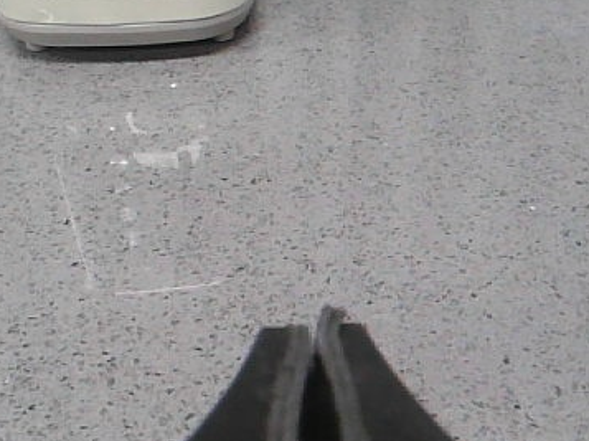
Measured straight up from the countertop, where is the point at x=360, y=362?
0.144 m.
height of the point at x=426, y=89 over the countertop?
0.000 m.
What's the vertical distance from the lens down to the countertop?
0.228 m.
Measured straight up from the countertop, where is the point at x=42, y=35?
0.020 m.
